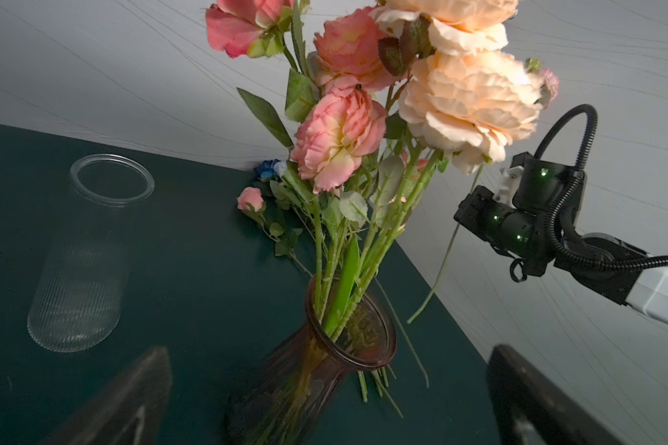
Input: With image rows numbered from the top starting at zero, is the row number of the brown vase larger than that of the rose at (x=470, y=107)?
Output: yes
Input: Someone told to hand over the left one of the brown vase and the rose at (x=470, y=107), as seen in this photo, gives the brown vase. Was that wrong?
Output: no
Input: Suppose a radar at the camera lens pinged once. Would the echo off the brown vase arrive before the echo off the rose at (x=470, y=107)?
Output: no
Input: If this image were a map with north pointing down, which of the rose at (x=470, y=107) or the brown vase would lie further north?
Output: the brown vase
